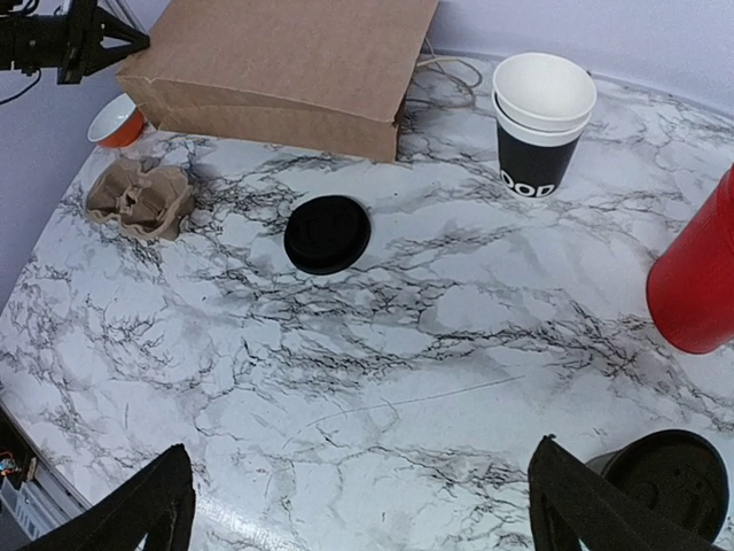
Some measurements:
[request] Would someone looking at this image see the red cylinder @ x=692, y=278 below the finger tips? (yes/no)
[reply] no
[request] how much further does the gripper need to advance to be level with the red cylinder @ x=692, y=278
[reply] about 135 millimeters
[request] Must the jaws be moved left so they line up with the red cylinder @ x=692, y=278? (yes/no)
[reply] no
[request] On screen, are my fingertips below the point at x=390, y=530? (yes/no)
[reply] no
